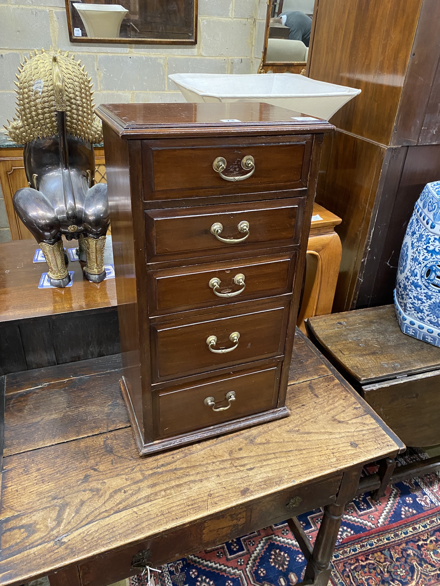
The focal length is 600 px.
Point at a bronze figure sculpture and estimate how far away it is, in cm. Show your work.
Location: (59, 163)
Edge pixels: (43, 49), (68, 283)
Size in the image = sqrt((68 - 43)**2 + (283 - 49)**2) = 235 px
True size ~ 58.4 cm
Distance from the camera = focal length * true size / size in the image = 600 * 58.4 / 235 = 149.1 cm
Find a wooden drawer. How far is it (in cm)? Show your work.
Location: (205, 180)
Edge pixels: (144, 172), (309, 159)
Size in the image = sqrt((309 - 144)**2 + (172 - 159)**2) = 166 px
True size ~ 29.7 cm
Distance from the camera = focal length * true size / size in the image = 600 * 29.7 / 166 = 107.3 cm
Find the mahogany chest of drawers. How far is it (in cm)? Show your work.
Location: (208, 261)
Edge pixels: (196, 439), (217, 105)
Size in the image = sqrt((217 - 196)**2 + (439 - 105)**2) = 335 px
True size ~ 64.8 cm
Distance from the camera = focal length * true size / size in the image = 600 * 64.8 / 335 = 116.1 cm
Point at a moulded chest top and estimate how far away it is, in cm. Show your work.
Location: (206, 119)
Edge pixels: (98, 116), (332, 126)
Size in the image = sqrt((332 - 98)**2 + (126 - 116)**2) = 234 px
True size ~ 42.8 cm
Distance from the camera = focal length * true size / size in the image = 600 * 42.8 / 234 = 109.7 cm
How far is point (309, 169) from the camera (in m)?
1.143
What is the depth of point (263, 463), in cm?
126.9
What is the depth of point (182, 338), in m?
1.198
